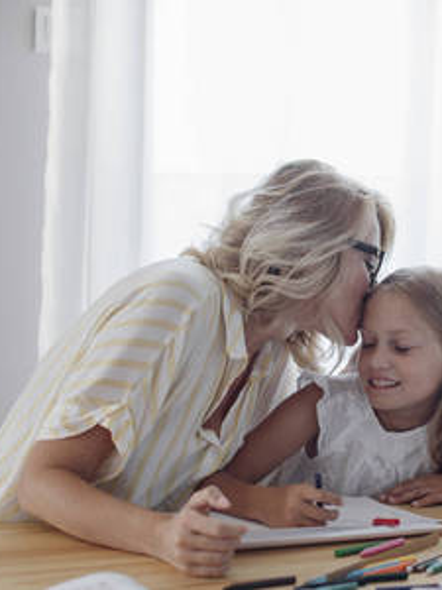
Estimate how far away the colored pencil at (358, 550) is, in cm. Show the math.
Edges: (333, 554), (377, 544)
Real size parallel to the image plane ~ 5.0 cm
Size in the image = sqrt((377 - 333)**2 + (554 - 544)**2) = 45 px
Focal length ~ 980 px
Depth = focal length * real size / size in the image = 980 * 5.0 / 45 = 108.9 cm
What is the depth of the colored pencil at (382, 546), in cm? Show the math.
Edges: (359, 555), (405, 539)
Real size parallel to the image plane ~ 5.5 cm
Size in the image = sqrt((405 - 359)**2 + (555 - 539)**2) = 49 px
Depth = focal length * real size / size in the image = 980 * 5.5 / 49 = 110.0 cm
